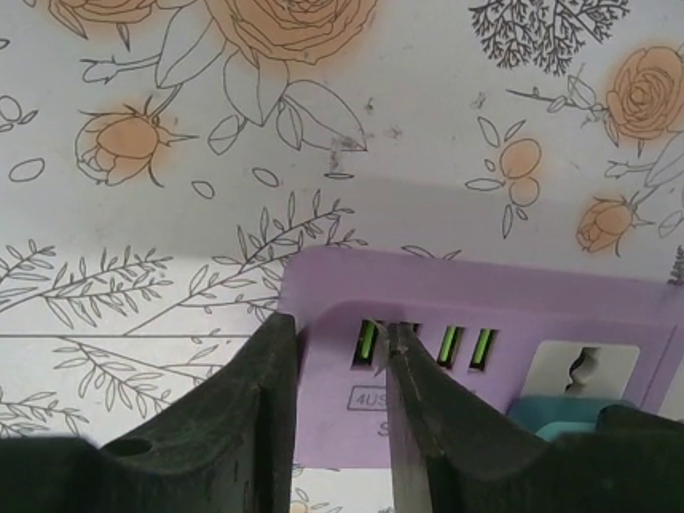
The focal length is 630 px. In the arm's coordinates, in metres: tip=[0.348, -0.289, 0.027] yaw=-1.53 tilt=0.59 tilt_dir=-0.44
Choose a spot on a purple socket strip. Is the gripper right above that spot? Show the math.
Purple socket strip: at (334, 287)
Where the gripper would land: (338, 331)
Gap right in the picture: about -0.001 m
Gap up in the picture: about 0.010 m
Picture right, in the arm's axes = (cos(yaw), sin(yaw)) = (cos(-1.53), sin(-1.53)) = (0.041, -0.999)
Picture up, in the arm's axes = (-sin(yaw), cos(yaw)) = (0.999, 0.041)
Move = gap right * picture right + gap up * picture up = -0.001 * (0.041, -0.999) + 0.010 * (0.999, 0.041) = (0.010, 0.001) m
Target = tip + move = (0.348, -0.289) + (0.010, 0.001) = (0.358, -0.288) m
Distance to move = sqrt(0.010^2 + 0.001^2) = 0.010 m
Lined up (within 0.02 m)? 0.010 < 0.02, so yes
